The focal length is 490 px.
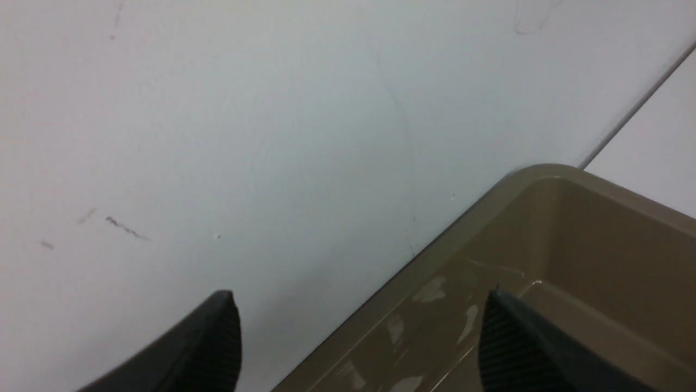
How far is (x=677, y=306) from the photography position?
1.024ft

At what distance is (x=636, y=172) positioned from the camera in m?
0.493

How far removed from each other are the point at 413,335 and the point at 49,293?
20.4cm

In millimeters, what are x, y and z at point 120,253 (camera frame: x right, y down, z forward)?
(-69, 15, 148)

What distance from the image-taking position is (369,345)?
266 mm

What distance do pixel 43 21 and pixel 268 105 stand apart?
70 millimetres

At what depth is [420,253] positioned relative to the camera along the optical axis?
305 mm

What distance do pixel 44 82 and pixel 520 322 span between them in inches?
4.60

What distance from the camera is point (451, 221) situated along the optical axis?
1.043ft

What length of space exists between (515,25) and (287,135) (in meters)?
0.156

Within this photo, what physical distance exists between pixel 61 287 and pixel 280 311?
0.331 feet

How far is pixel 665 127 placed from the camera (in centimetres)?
54.2

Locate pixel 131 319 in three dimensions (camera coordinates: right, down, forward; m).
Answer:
(-0.072, 0.039, 0.163)

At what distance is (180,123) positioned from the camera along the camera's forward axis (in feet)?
0.469

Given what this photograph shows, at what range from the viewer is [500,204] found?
328 mm

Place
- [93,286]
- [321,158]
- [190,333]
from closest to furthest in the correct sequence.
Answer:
[190,333]
[93,286]
[321,158]

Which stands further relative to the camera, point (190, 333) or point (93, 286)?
point (93, 286)

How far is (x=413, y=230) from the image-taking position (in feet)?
0.931

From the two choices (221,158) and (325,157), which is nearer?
(221,158)

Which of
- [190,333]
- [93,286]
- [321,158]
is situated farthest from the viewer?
[321,158]

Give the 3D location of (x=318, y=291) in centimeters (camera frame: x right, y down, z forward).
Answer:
(-1.5, 4.4, 23.9)

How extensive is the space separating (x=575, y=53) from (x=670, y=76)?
0.371m

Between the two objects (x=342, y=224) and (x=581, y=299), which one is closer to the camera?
(x=342, y=224)
